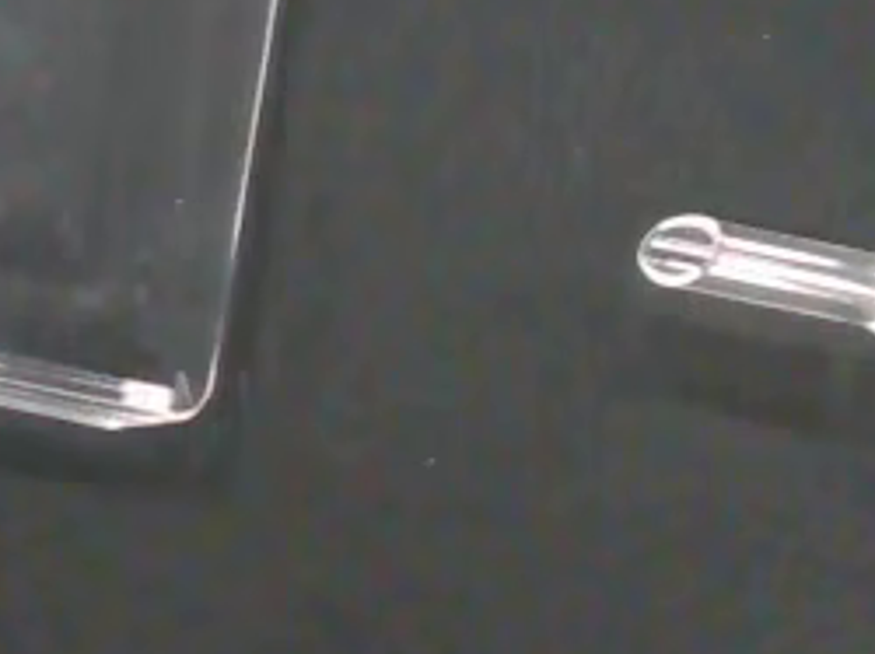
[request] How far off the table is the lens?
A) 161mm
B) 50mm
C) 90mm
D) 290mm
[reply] D
